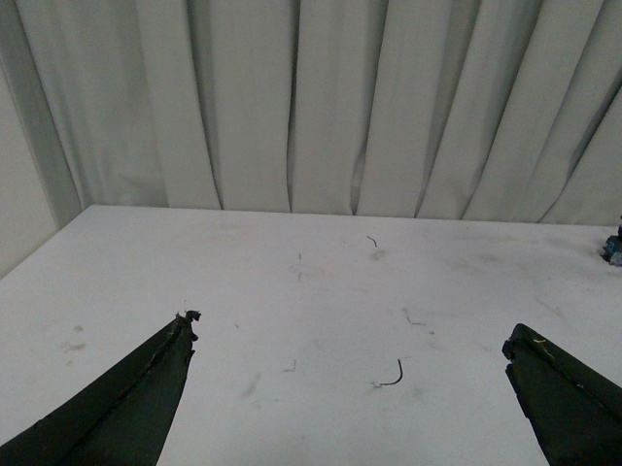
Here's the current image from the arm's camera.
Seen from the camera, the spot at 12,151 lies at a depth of 21 inches.
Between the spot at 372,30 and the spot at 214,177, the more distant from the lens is the spot at 214,177.
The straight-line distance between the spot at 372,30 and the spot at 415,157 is 8 inches.
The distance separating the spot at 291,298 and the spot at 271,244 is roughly 5 inches.
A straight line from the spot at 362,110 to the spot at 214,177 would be 11 inches long.
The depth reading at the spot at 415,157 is 25 inches.
